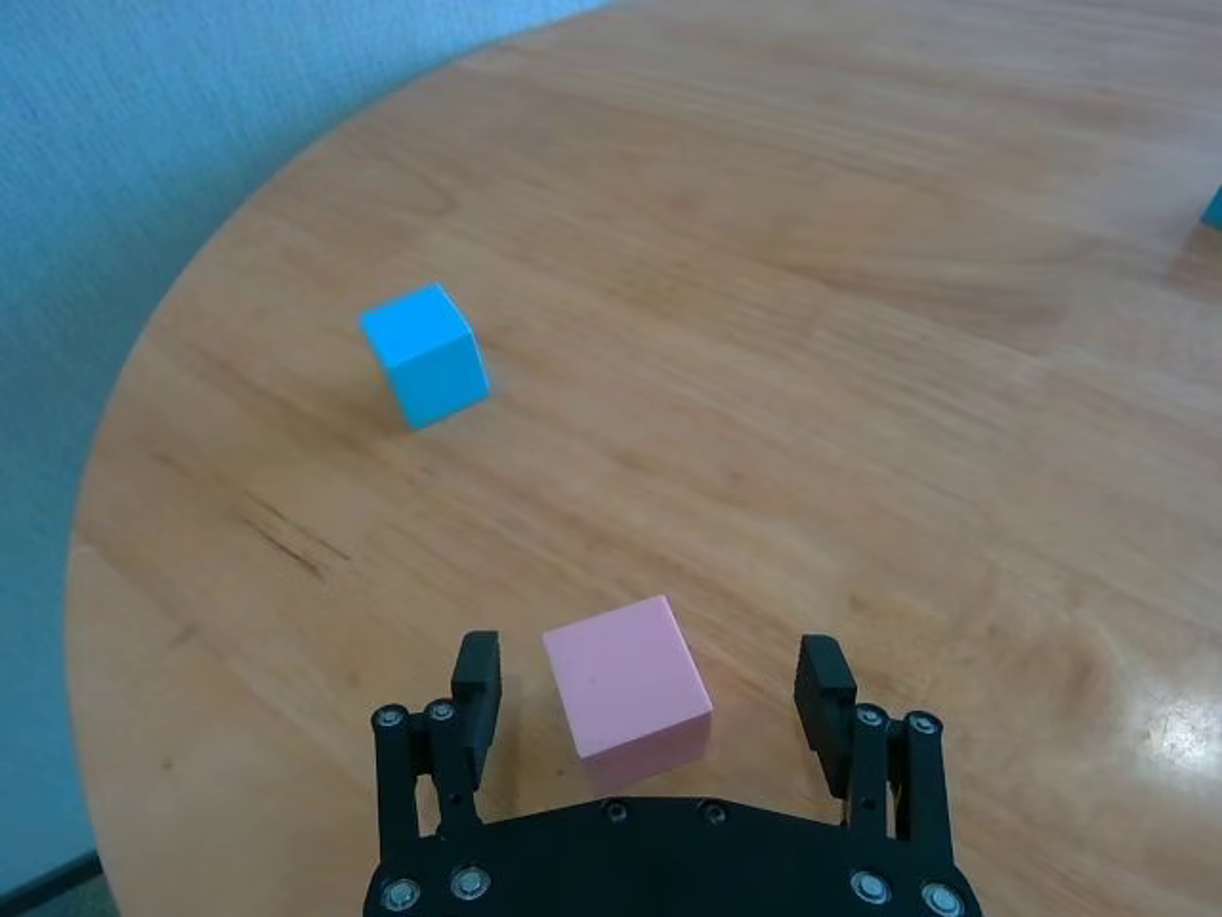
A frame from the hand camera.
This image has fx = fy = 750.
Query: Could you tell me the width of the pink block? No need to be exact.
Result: 30 mm
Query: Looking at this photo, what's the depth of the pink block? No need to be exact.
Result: 159 mm
